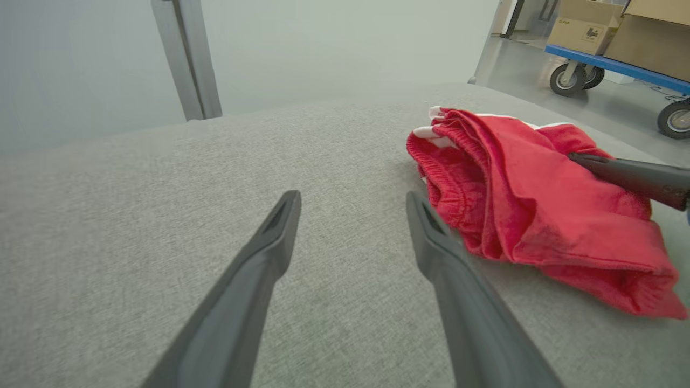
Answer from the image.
Q: Guess how far the surface at (x=390, y=101) is from the lens.
[A] 71.4cm
[B] 11.8cm
[C] 39.2cm
[D] 21.6cm
A: C
Q: depth of the surface at (x=390, y=129) relative to the surface at (x=379, y=323), how much more
[A] 16.9cm
[B] 31.3cm
[C] 9.1cm
[D] 4.9cm
A: A
Q: How far into the scene is the surface at (x=562, y=32), counting from the camera?
[A] 55.2cm
[B] 157.1cm
[C] 265.0cm
[D] 93.1cm
A: B
